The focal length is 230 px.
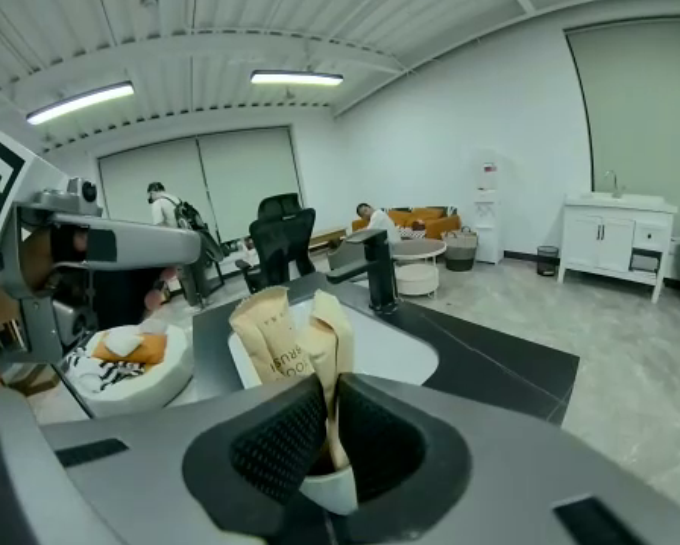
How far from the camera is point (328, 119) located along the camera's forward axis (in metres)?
4.335

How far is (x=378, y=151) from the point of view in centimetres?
397.5

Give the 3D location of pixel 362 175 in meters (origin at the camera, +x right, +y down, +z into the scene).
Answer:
(0.471, -2.023, 4.562)

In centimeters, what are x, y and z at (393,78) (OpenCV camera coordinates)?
(90.2, -310.8, 297.9)

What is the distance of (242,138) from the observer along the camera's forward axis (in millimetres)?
3695

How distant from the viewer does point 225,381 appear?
385 mm

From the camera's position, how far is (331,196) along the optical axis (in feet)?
15.672

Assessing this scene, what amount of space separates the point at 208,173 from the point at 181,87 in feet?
5.135

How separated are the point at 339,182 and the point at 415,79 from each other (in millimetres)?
2504

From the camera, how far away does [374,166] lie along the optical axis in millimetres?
4200

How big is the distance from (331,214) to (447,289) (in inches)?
125.89

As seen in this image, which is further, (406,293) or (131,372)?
(406,293)

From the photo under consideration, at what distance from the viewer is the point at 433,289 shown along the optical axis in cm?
221.0

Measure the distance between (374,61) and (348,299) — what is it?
356.5 cm

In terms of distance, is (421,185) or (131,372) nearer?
(131,372)

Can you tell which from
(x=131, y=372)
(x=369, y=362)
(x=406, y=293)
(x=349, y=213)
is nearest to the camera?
(x=369, y=362)

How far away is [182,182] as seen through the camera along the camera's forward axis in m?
3.375
